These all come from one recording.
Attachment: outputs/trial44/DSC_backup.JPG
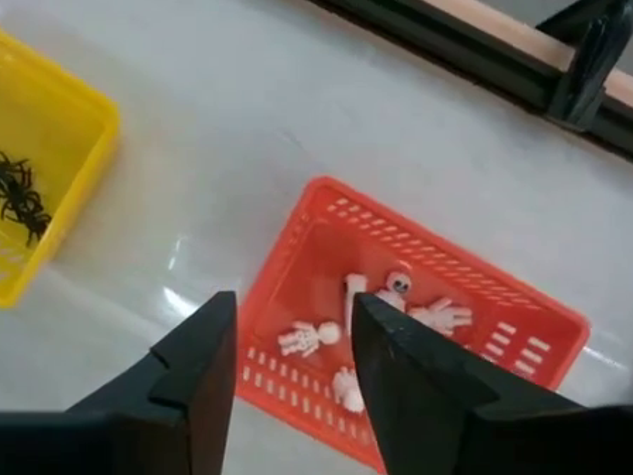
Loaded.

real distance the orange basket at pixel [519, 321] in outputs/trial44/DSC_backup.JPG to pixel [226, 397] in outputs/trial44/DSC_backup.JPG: 8.9 in
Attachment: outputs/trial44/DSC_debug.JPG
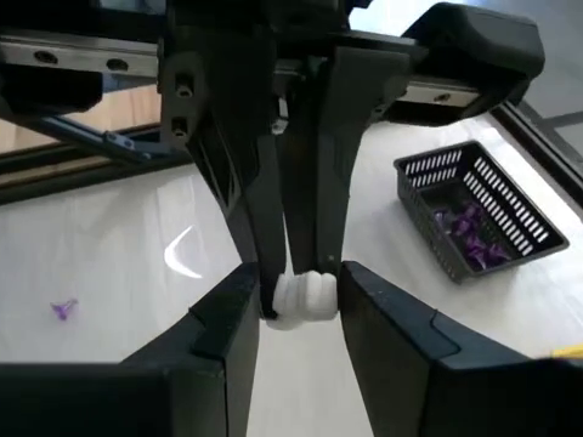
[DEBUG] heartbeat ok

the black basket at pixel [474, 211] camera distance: 18.5 in
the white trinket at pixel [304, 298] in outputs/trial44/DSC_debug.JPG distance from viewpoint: 4.0 in
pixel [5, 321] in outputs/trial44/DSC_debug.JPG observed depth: 14.6 in
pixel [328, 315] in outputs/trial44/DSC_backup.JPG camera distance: 10.8 in
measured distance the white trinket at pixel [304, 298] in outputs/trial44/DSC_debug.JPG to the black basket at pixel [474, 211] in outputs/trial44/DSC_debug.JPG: 16.6 in
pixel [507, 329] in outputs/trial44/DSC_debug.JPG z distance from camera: 15.4 in
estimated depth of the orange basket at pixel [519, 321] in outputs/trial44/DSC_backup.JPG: 10.5 in
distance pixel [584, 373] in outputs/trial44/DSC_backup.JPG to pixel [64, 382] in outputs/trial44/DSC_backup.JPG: 12.5 in
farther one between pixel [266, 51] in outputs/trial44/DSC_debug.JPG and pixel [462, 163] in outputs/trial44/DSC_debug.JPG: Pixel [462, 163] in outputs/trial44/DSC_debug.JPG
